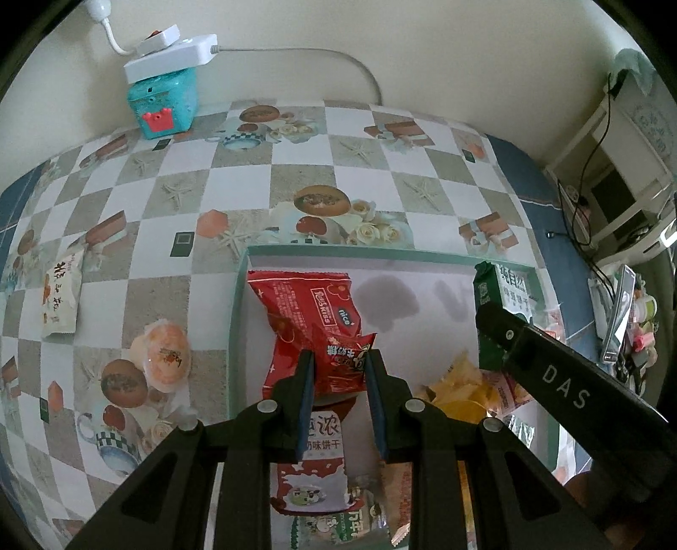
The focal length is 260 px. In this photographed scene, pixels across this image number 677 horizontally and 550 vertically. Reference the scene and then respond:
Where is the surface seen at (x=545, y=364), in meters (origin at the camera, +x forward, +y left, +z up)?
(0.069, -0.075, -0.026)

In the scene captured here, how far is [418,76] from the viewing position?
0.28 meters

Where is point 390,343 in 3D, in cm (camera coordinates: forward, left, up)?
(19.8, -4.1, -4.1)

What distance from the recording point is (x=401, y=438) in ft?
0.21

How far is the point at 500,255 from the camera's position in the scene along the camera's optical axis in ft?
0.85

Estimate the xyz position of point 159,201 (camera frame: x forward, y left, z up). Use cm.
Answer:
(20.7, 17.9, 9.1)

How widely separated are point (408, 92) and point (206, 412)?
472 mm

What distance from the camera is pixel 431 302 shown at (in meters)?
0.22

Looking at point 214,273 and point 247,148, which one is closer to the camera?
point 214,273

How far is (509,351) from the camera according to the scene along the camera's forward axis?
10.7 centimetres

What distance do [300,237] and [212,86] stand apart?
281mm

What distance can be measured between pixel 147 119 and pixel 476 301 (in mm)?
396

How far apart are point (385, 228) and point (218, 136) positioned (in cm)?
22.9

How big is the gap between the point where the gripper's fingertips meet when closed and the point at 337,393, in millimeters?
41

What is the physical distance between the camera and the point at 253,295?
190 millimetres

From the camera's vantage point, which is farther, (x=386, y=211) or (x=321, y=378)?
(x=386, y=211)

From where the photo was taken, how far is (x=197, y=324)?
17.7 centimetres

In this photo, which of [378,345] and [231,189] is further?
[231,189]

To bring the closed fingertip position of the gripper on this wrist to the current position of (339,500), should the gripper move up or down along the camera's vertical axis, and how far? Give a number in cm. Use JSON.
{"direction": "down", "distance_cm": 8.4}

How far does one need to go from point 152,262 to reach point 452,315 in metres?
0.27

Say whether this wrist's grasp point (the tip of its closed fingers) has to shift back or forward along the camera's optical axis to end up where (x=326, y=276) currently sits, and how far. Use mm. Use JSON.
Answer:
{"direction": "forward", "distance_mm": 48}

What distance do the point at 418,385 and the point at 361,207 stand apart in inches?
6.66

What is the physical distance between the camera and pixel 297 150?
258 millimetres

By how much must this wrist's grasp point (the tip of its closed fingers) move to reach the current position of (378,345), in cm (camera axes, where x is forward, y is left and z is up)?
(6.5, -3.2, -0.7)

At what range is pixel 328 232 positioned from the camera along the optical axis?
0.740 feet

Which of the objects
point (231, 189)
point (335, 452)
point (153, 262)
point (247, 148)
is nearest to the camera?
point (335, 452)

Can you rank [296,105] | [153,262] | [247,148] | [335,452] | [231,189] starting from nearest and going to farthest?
[335,452], [153,262], [231,189], [247,148], [296,105]
